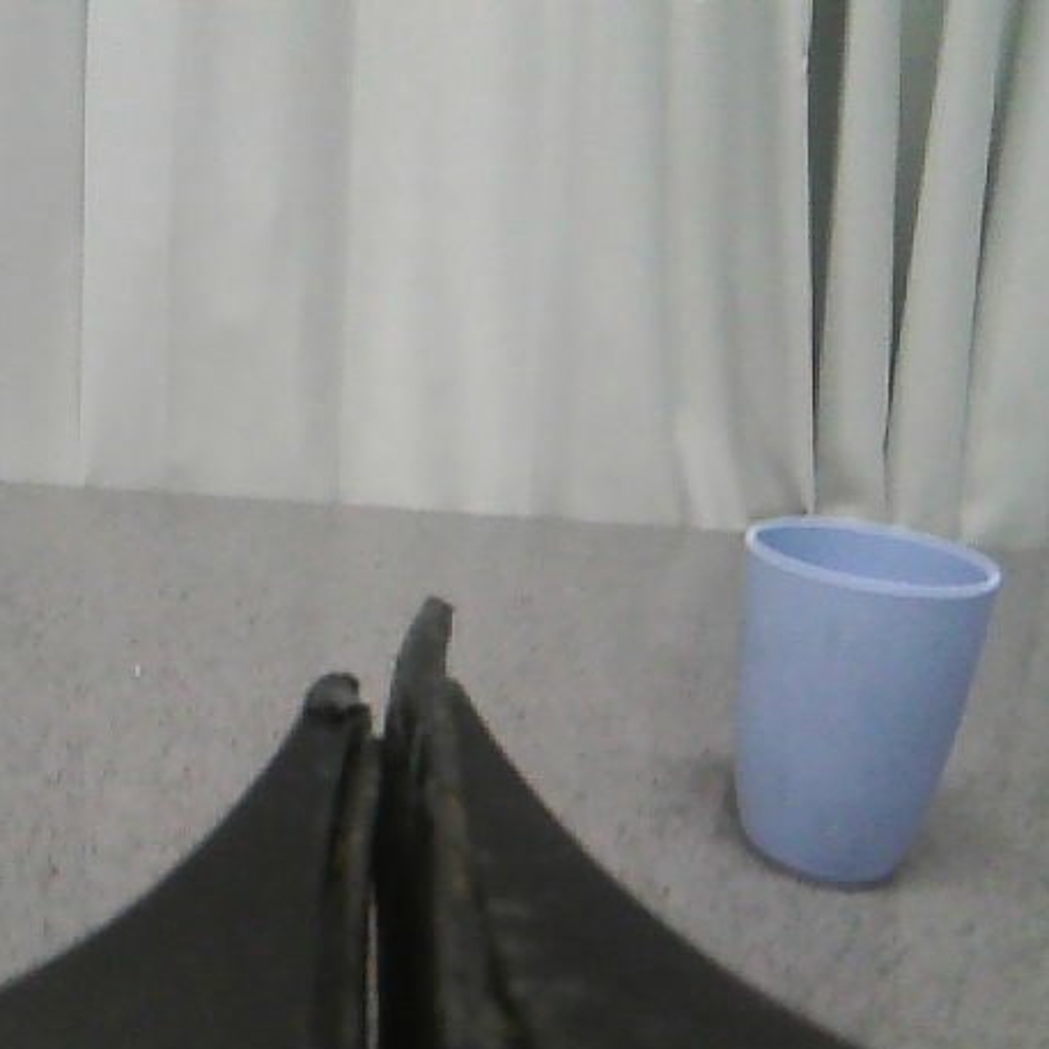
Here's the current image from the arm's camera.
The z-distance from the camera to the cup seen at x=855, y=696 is 353 millimetres.
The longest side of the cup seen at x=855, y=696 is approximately 125 millimetres.
